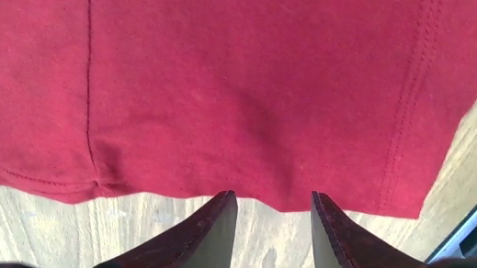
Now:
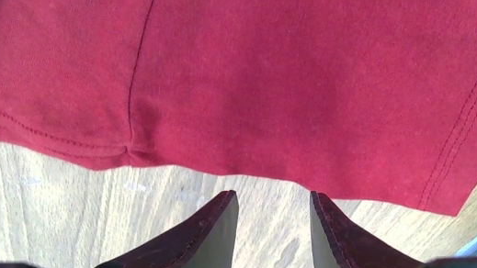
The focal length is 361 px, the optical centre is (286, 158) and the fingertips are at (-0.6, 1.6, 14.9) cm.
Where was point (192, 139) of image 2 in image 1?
[153, 168]
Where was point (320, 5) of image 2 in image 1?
[234, 43]
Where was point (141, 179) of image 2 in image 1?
[120, 206]
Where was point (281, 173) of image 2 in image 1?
[240, 191]
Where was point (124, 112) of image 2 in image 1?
[86, 152]
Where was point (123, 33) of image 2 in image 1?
[71, 86]
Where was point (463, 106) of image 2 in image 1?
[395, 117]
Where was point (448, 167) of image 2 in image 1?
[397, 173]
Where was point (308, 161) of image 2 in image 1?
[260, 179]
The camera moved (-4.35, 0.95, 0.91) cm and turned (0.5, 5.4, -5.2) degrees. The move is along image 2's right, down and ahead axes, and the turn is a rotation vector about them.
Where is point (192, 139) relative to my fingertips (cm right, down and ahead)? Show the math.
Match in image 1: (153, 168)
Lens distortion: small
With the camera's turn undone = (153, 168) rotated by (-0.5, -5.4, 5.2) degrees = (112, 157)
Parallax in x = 112 - 192 = -80 px
Pixels from centre = 112 - 286 = -174 px
Depth = (focal length × move right - pixels from centre × move ahead) / parallax = (361 × (-4.35) - (-174) × 0.91) / (-80) = (-1570.35 - (-158.34)) / (-80) = -1412.01 / (-80) = 17.7 cm
Right of the camera = (x - centre x) × depth / focal length = (192 - 286) × 17.7 / 361 = -4.6 cm
Down from the camera = (y - centre y) × depth / focal length = (139 - 158) × 17.7 / 361 = -0.9 cm
From the fingertips = (right, down, depth) - fingertips = (-4.6, -0.9, 17.7) - (-0.6, 1.6, 14.9) = (-4.0, -2.5, 2.8) cm
Is that point where the fingertips would close? no
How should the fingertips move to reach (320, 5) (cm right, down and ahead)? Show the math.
Match in image 1: (234, 43)
Lens distortion: small
With the camera's turn undone = (234, 43) rotated by (-0.5, -5.4, 5.2) degrees = (210, 39)
Parallax in x = 210 - 320 = -110 px
Pixels from centre = 210 - 286 = -76 px
Depth = (focal length × move right - pixels from centre × move ahead) / parallax = (361 × (-4.35) - (-76) × 0.91) / (-110) = (-1570.35 - (-69.16)) / (-110) = -1501.19 / (-110) = 13.6 cm
Right of the camera = (x - centre x) × depth / focal length = (320 - 286) × 13.6 / 361 = 1.3 cm
Down from the camera = (y - centre y) × depth / focal length = (5 - 158) × 13.6 / 361 = -5.8 cm
From the fingertips = (right, down, depth) - fingertips = (1.3, -5.8, 13.6) - (-0.6, 1.6, 14.9) = (1.9, -7.4, -1.3) cm
Is that point where the fingertips would close? no
